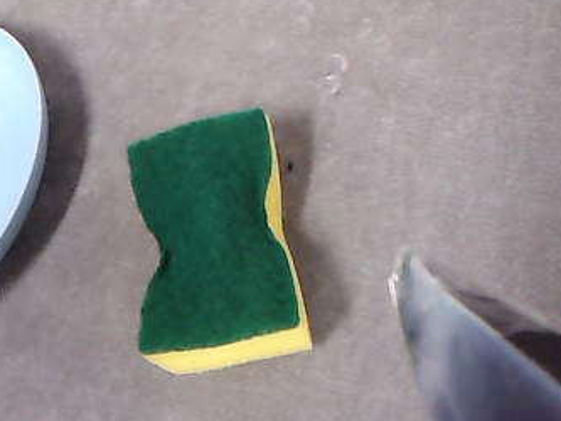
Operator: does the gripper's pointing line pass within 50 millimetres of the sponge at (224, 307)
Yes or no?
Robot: no
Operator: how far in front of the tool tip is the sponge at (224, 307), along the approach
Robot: about 130 millimetres
